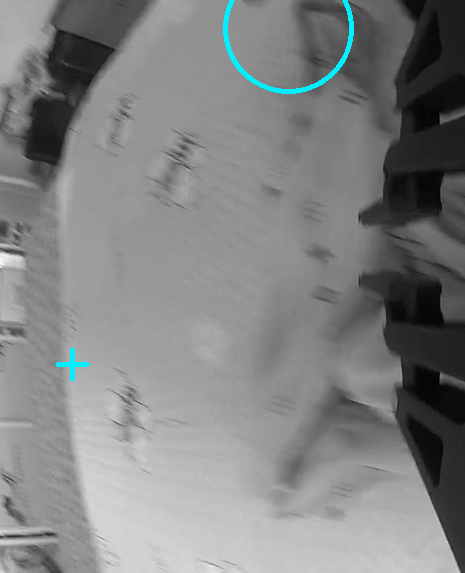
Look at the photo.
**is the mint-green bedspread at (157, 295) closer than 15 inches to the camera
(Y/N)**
N

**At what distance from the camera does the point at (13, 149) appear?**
About 88.8 inches

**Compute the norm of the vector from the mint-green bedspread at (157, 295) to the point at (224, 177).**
About 7.2 inches

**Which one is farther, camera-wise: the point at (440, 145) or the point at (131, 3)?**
The point at (131, 3)

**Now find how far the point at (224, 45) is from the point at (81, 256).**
About 21.2 inches

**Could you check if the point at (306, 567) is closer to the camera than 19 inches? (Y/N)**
Y

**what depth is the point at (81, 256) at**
About 30.9 inches

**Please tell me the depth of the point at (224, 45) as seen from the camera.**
About 16.5 inches

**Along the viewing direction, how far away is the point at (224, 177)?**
About 15.2 inches

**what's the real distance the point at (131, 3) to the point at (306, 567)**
About 61.7 inches

